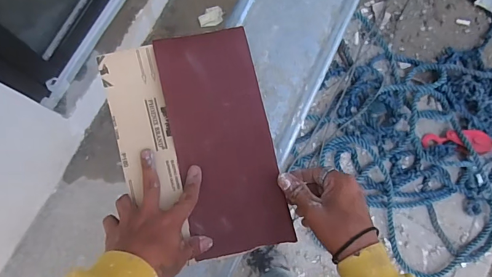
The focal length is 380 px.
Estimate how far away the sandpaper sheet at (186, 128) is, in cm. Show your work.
Edges: (168, 39), (222, 256)
Real size ~ 26.8 cm
Size in the image = sqrt((222 - 168)**2 + (256 - 39)**2) = 224 px
Depth = focal length * real size / size in the image = 380 * 26.8 / 224 = 45.5 cm
